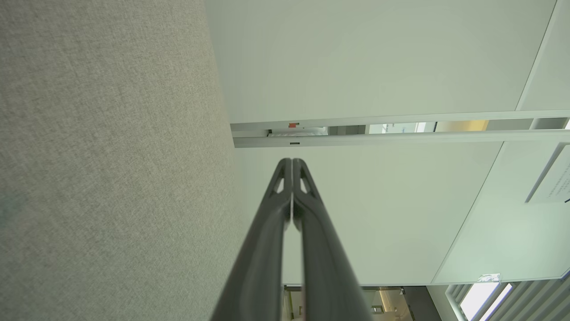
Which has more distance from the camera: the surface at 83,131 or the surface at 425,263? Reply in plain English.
The farther one is the surface at 425,263.
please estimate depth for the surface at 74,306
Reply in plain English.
Maybe 131 mm.
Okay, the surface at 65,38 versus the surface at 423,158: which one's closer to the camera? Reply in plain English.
The surface at 65,38 is the nearer one.
